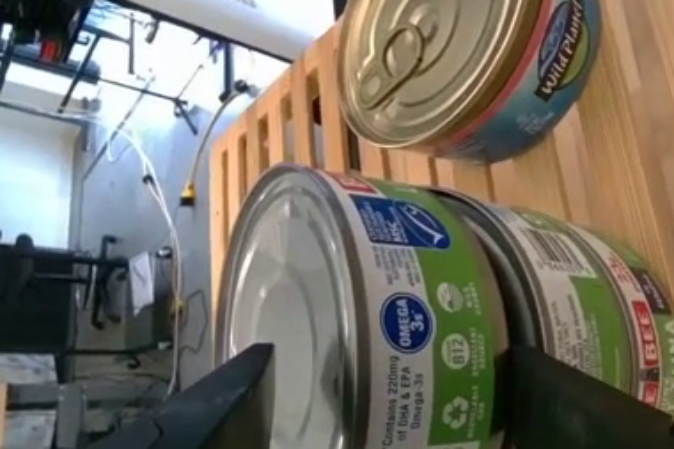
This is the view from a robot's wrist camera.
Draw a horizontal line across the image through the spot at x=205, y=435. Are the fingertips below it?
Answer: No.
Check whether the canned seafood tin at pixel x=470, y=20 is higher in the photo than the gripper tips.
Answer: Yes.
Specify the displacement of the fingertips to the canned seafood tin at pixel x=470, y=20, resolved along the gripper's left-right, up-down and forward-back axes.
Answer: 0.028 m right, 0.066 m up, 0.090 m forward.
